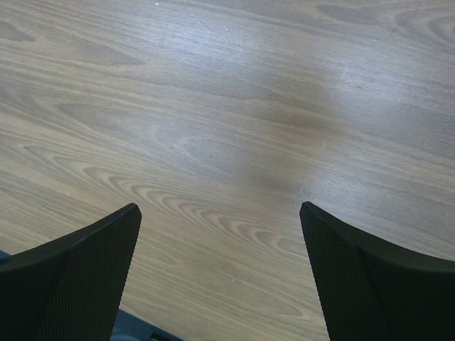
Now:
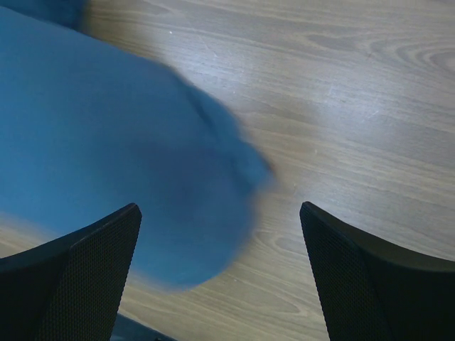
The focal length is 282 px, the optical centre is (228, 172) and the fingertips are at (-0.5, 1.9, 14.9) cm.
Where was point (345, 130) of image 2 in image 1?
[360, 121]
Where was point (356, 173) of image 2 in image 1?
[370, 171]
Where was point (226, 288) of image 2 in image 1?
[224, 287]
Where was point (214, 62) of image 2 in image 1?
[207, 39]
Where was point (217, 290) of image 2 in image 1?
[214, 289]
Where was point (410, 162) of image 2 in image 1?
[435, 159]
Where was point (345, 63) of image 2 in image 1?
[363, 40]
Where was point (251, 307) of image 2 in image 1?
[250, 308]
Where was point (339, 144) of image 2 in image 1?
[352, 137]
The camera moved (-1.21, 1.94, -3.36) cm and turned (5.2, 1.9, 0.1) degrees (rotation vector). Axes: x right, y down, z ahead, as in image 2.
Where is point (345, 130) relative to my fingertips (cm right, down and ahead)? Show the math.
In image 1: (360, 121)
Lens distortion: small
Corrected for the turn = (360, 121) rotated by (-5.2, -1.9, -0.1) degrees = (347, 147)
Parallax in y = 147 − 130 = 17 px
Pixels from centre = 147 − 172 = -25 px
Depth = (focal length × move down − pixels from centre × move ahead) / parallax = (282 × 1.94 − (-25) × (-3.36)) / 17 = (547.08 − 84) / 17 = 463.08 / 17 = 27.2 cm
Right of the camera = (x − centre x) × depth / focal length = (345 − 228) × 27.2 / 282 = 11.3 cm
Down from the camera = (y − centre y) × depth / focal length = (130 − 172) × 27.2 / 282 = -4.1 cm
From the fingertips = (right, down, depth) − fingertips = (11.3, -4.1, 27.2) − (-0.5, 1.9, 14.9) = (11.8, -6.0, 12.3) cm
Between the fingers? no
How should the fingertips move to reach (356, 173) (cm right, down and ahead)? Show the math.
In image 1: (370, 171)
Lens distortion: small
Corrected for the turn = (370, 171) rotated by (-5.2, -1.9, -0.1) degrees = (359, 196)
Parallax in y = 196 − 173 = 23 px
Pixels from centre = 196 − 172 = 24 px
Depth = (focal length × move down − pixels from centre × move ahead) / parallax = (282 × 1.94 − 24 × (-3.36)) / 23 = (547.08 − (-80.64)) / 23 = 627.72 / 23 = 27.3 cm
Right of the camera = (x − centre x) × depth / focal length = (356 − 228) × 27.3 / 282 = 12.4 cm
Down from the camera = (y − centre y) × depth / focal length = (173 − 172) × 27.3 / 282 = 0.1 cm
From the fingertips = (right, down, depth) − fingertips = (12.4, 0.1, 27.3) − (-0.5, 1.9, 14.9) = (12.9, -1.8, 12.4) cm
Between the fingers? no
